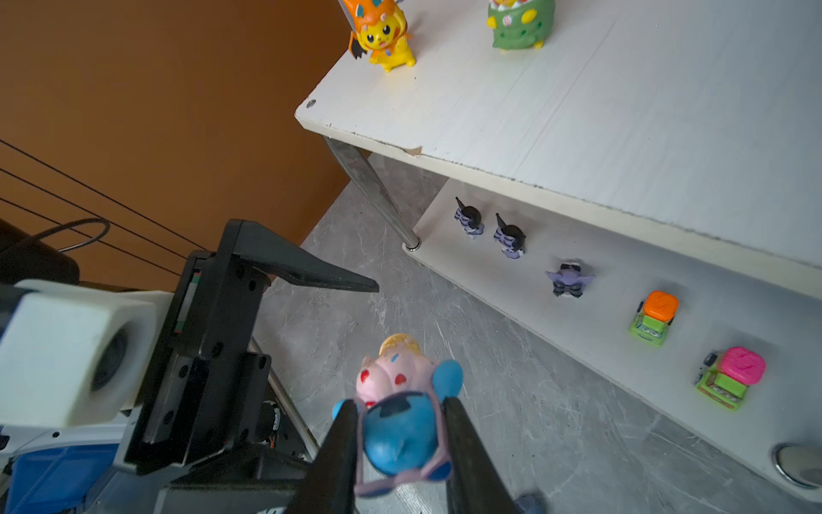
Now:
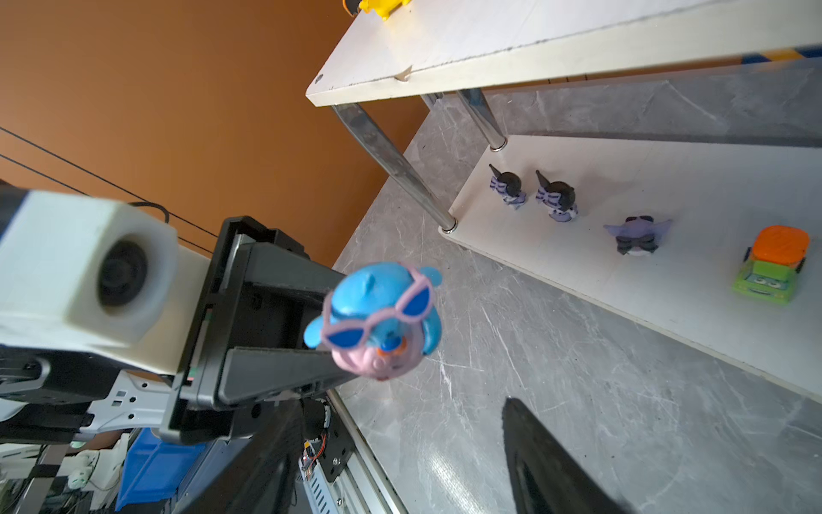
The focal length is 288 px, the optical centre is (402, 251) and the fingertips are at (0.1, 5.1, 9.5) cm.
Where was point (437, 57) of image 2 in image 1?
[447, 152]
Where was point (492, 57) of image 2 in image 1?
[497, 178]
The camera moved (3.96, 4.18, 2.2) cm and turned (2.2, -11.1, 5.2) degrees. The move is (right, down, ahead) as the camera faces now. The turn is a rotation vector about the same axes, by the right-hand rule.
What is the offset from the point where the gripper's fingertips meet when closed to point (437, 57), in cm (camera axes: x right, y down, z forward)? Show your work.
Same point in image 1: (447, 152)
Lens distortion: small
With the camera's turn undone = (447, 152) rotated by (-2.2, 11.1, -5.2) degrees = (496, 153)
Shift in y = 153 - 57 = 96 px
Pixels from centre = 153 - 251 = -98 px
Depth = (focal length × move down - pixels from centre × move ahead) / shift = (288 × 4.18 - (-98) × 2.2) / 96 = (1203.84 - (-215.6)) / 96 = 1419.44 / 96 = 14.8 cm
Right of the camera ≈ 1.8 cm
Down from the camera ≈ -9.3 cm
From the fingertips = (right, down, depth) - fingertips = (1.8, -9.3, 14.8) - (0.1, 5.1, 9.5) = (1.7, -14.4, 5.3) cm
Between the fingers? no
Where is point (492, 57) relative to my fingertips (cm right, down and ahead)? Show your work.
Same point in image 1: (497, 178)
Lens distortion: small
With the camera's turn undone = (497, 178) rotated by (-2.2, 11.1, -5.2) degrees = (555, 172)
Shift in y = 172 - 57 = 115 px
Pixels from centre = 172 - 251 = -79 px
Depth = (focal length × move down - pixels from centre × move ahead) / shift = (288 × 4.18 - (-79) × 2.2) / 115 = (1203.84 - (-173.8)) / 115 = 1377.64 / 115 = 12.0 cm
Right of the camera ≈ 3.8 cm
Down from the camera ≈ -7.5 cm
From the fingertips = (right, down, depth) - fingertips = (3.8, -7.5, 12.0) - (0.1, 5.1, 9.5) = (3.7, -12.6, 2.5) cm
Between the fingers? no
